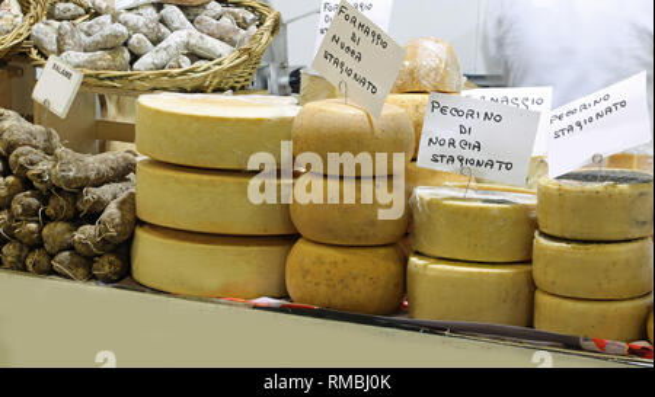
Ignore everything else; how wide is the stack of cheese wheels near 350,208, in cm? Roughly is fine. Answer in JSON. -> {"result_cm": 20}
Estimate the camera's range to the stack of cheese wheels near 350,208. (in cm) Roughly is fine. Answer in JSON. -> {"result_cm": 223}
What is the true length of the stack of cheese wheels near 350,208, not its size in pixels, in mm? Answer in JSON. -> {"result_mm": 354}
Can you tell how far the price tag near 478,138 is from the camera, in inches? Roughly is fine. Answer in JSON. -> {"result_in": 88}
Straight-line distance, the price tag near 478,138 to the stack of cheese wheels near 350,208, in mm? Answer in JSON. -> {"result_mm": 252}
